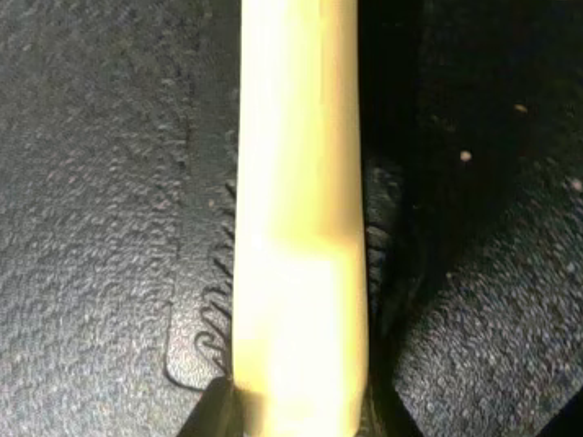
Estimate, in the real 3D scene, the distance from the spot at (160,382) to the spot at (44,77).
approx. 5.8 centimetres

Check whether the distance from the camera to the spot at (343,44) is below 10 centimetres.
yes

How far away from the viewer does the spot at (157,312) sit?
approx. 9.3 centimetres

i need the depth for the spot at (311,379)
approx. 8.1 centimetres

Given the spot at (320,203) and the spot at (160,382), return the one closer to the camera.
the spot at (320,203)

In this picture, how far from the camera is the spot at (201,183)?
approx. 8.0 centimetres

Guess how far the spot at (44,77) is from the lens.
approx. 7.7 centimetres

